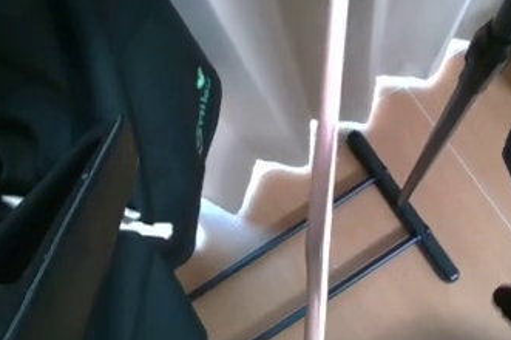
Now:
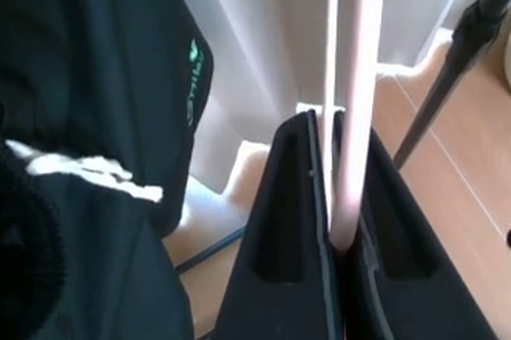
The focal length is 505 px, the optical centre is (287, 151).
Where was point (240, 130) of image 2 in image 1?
[252, 150]
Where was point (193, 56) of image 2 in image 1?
[200, 83]
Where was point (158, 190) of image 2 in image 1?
[168, 227]
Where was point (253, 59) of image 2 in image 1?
[263, 82]
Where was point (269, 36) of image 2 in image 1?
[278, 57]
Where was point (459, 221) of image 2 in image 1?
[480, 235]
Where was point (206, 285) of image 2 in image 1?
[224, 306]
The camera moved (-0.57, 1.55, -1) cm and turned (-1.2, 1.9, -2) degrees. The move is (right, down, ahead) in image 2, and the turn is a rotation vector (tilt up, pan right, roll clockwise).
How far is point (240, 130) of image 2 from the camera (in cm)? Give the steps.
Match in image 1: (252, 150)
Lens distortion: small
Without the rotation = (252, 150) rotated by (1.2, -1.9, 2) degrees = (235, 138)
Parallax in y = 138 − 130 = 8 px, too small to triangulate
Depth ≈ 107.7 cm
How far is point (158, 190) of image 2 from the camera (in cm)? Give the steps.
Match in image 1: (168, 227)
Lens distortion: small
Without the rotation = (168, 227) rotated by (1.2, -1.9, 2) degrees = (148, 212)
Parallax in y = 212 − 190 = 22 px
Pixels from centre = 212 − 151 = 61 px
Depth = (focal length × move down − pixels from centre × move ahead) ÷ parallax = (505 × 1.55 − 61 × (-1)) ÷ 22 = (782.75 − (-61)) ÷ 22 = 843.75 ÷ 22 = 38.4 cm
